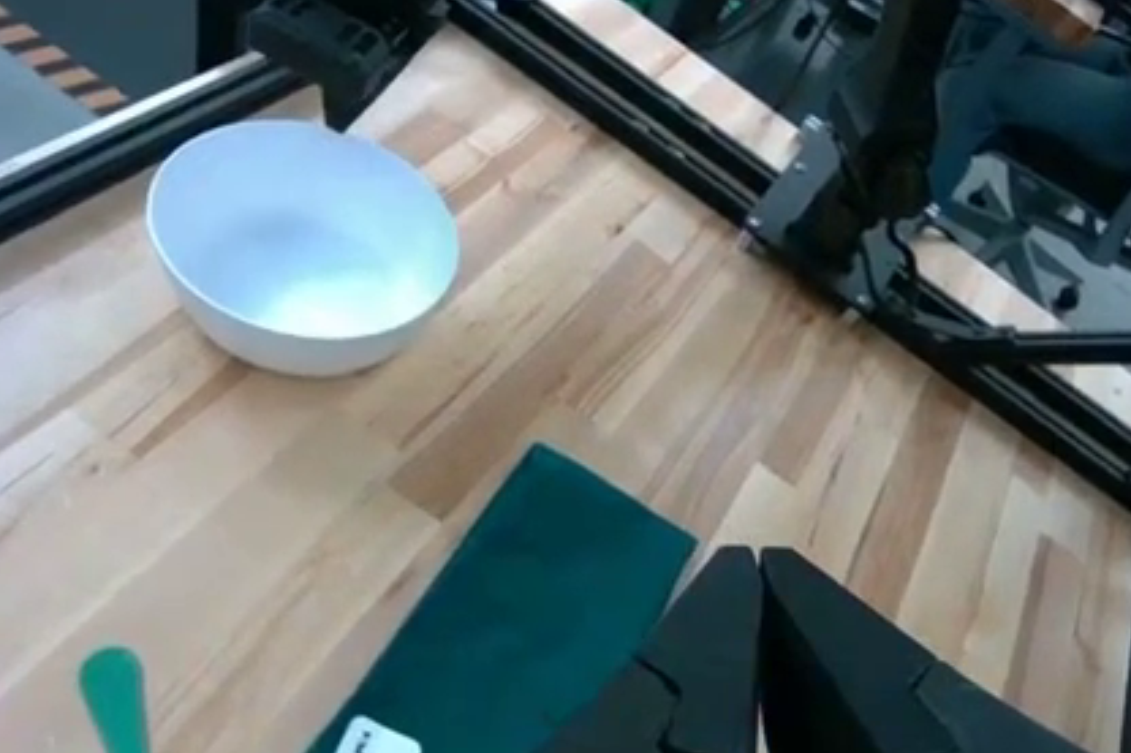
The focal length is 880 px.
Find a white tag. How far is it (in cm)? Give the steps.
Pixel: (373, 746)
Endpoints: (341, 742), (417, 742)
Size in the image = 417 − 341 = 76 px
Real size ≈ 3.3 cm
Distance from the camera = focal length × real size / size in the image = 880 × 3.3 / 76 = 38.2 cm
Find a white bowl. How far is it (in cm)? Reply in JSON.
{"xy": [300, 226], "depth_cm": 54.3}
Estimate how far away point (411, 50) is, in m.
0.461
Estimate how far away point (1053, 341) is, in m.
0.694
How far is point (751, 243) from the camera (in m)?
0.734
